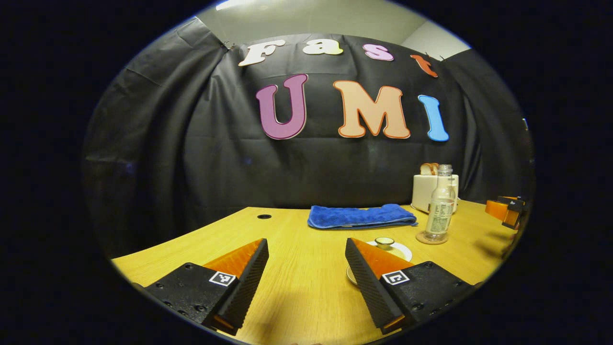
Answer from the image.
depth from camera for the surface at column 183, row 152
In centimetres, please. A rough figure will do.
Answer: 51 cm
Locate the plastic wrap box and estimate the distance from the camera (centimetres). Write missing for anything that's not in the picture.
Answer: missing
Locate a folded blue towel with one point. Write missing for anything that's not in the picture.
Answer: column 361, row 215
